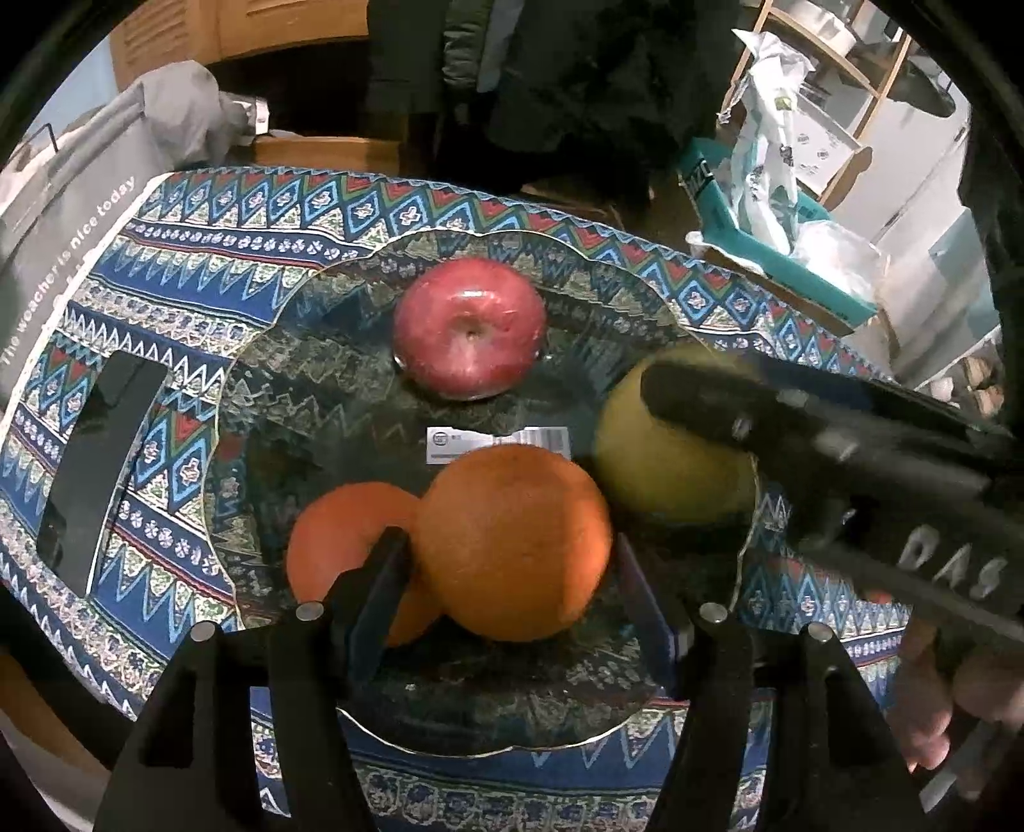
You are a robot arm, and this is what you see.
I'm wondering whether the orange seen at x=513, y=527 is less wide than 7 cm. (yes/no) Yes
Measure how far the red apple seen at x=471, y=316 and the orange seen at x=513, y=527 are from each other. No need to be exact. Around 10 cm
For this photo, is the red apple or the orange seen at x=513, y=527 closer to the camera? The orange
